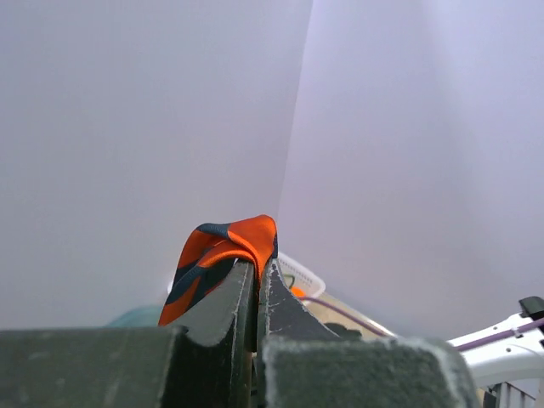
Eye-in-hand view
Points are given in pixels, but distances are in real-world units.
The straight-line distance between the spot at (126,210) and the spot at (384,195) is 62.1 centimeters.
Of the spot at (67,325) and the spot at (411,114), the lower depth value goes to the spot at (67,325).
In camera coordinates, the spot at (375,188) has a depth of 88.1 centimeters.
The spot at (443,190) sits 77.8 centimeters from the camera.
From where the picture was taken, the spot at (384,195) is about 87.1 centimeters away.
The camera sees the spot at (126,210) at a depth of 62.8 centimeters.
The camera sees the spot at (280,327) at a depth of 7.3 centimeters.
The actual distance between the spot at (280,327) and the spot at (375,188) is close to 85.2 centimeters.
